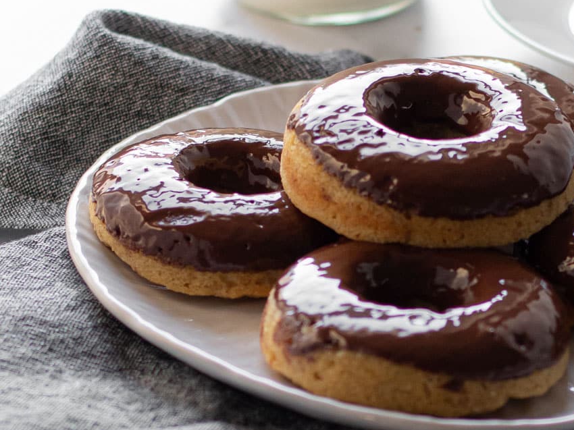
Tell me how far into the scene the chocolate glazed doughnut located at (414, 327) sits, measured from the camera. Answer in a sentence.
From the lens, the chocolate glazed doughnut located at (414, 327) is about 532 millimetres away.
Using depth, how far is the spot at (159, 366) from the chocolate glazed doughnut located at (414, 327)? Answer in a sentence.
In the real scene, the spot at (159, 366) and the chocolate glazed doughnut located at (414, 327) are separated by 79 millimetres, point to point.
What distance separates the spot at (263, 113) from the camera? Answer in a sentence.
The spot at (263, 113) has a depth from the camera of 677 millimetres.
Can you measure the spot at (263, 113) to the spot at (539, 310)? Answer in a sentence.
Measured point to point, the spot at (263, 113) and the spot at (539, 310) are 161 millimetres apart.
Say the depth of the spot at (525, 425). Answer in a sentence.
From where the picture was taken, the spot at (525, 425) is about 532 millimetres away.
